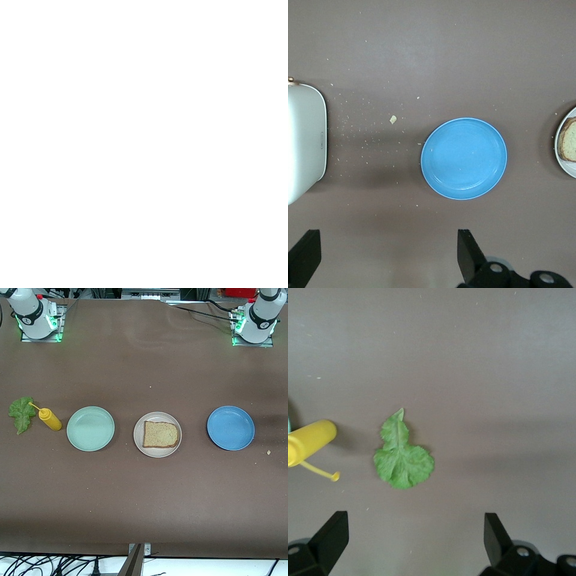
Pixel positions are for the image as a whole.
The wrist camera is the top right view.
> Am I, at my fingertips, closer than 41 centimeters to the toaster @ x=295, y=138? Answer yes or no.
yes
